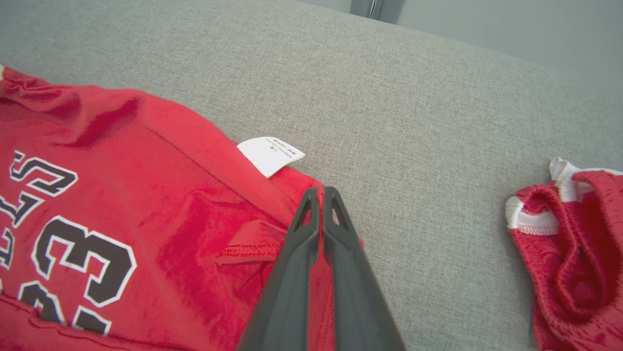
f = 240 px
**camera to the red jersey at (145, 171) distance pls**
approximately 17.8 centimeters

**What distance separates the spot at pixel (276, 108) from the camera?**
approximately 20.7 centimeters

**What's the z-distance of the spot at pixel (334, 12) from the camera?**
approximately 27.4 centimeters

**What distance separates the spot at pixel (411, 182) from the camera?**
approximately 18.9 centimeters

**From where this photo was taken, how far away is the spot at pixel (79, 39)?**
approximately 23.1 centimeters

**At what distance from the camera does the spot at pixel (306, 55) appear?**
approximately 23.4 centimeters

